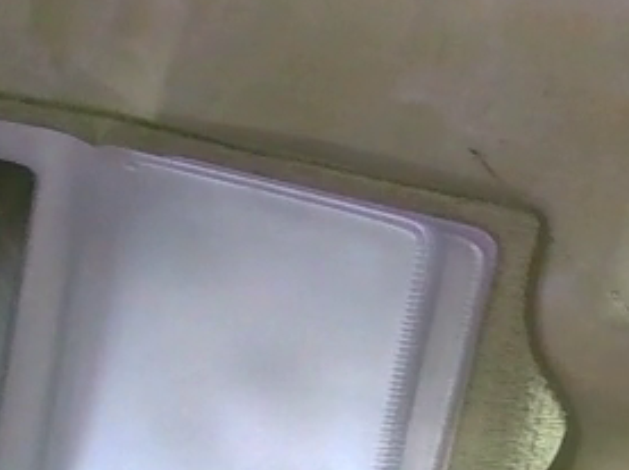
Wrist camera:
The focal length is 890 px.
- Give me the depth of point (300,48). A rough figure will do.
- Around 155 mm
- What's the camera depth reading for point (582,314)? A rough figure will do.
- Around 136 mm
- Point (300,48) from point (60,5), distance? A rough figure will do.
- Around 54 mm
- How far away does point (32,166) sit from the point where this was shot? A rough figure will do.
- Around 162 mm
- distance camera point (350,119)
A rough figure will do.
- Around 152 mm
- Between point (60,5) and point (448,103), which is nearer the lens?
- Point (448,103)
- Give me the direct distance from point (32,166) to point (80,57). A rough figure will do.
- Around 27 mm
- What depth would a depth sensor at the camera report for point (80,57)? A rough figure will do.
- Around 176 mm
